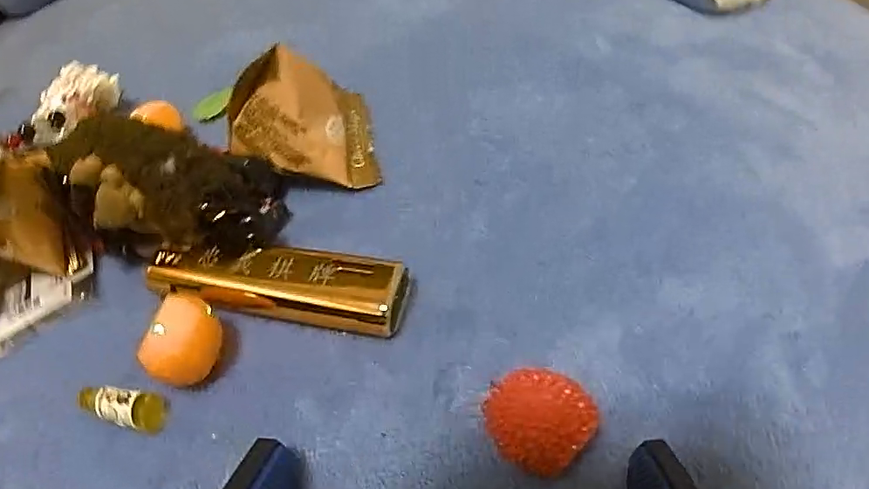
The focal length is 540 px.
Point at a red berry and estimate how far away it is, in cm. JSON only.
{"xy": [543, 421], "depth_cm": 10.8}
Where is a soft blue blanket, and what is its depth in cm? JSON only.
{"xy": [729, 218], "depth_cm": 14.8}
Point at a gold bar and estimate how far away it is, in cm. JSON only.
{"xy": [281, 285], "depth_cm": 13.6}
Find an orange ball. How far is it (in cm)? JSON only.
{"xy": [181, 345], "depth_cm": 12.0}
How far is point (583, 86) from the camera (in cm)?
19.4
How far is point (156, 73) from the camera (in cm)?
25.1
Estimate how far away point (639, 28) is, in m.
0.224
